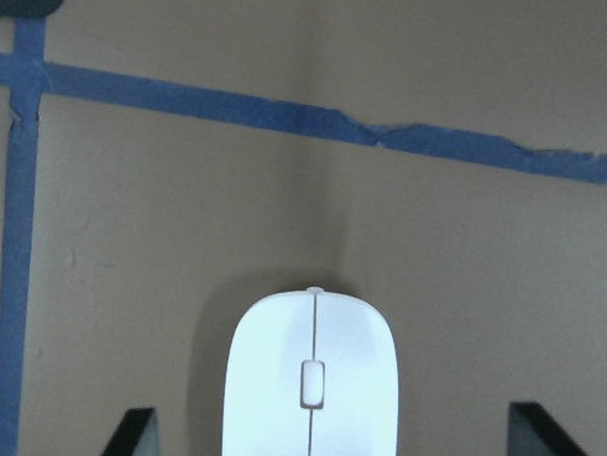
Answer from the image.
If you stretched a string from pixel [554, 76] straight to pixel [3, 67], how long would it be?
17.6cm
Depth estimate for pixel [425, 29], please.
17.7cm
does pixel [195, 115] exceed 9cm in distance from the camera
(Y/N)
Y
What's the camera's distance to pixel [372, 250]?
19.5cm
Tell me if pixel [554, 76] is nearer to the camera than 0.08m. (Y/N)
N
